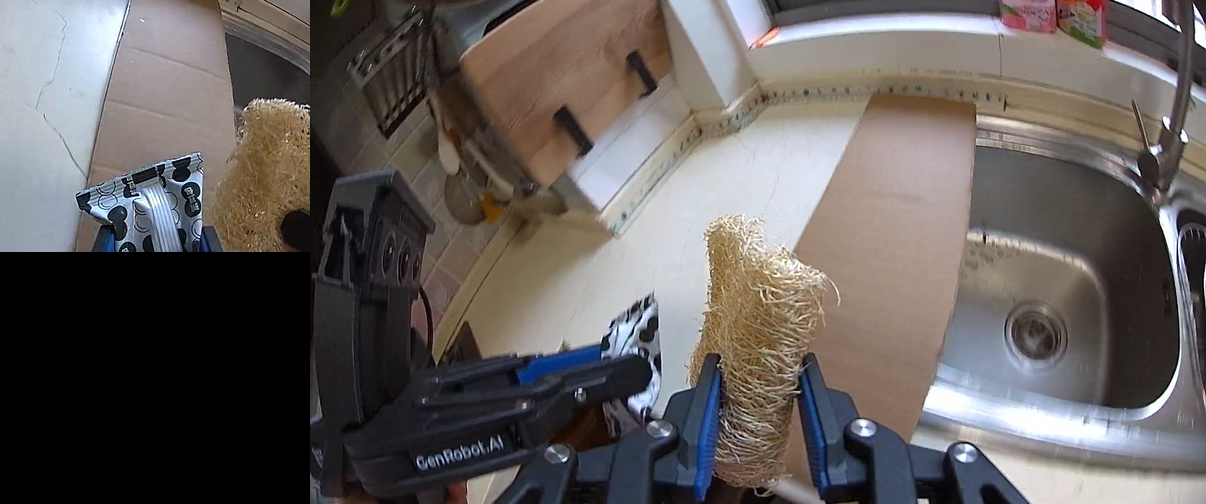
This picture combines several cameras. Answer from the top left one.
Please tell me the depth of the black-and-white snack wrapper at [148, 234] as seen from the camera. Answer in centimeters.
About 10.3cm

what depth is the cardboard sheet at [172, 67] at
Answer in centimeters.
About 37.9cm

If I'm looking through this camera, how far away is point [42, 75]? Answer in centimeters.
About 31.6cm

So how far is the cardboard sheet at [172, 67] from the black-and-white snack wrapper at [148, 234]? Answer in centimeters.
About 30.1cm

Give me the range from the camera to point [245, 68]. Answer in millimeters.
About 490mm

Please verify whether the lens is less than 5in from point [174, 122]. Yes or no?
No

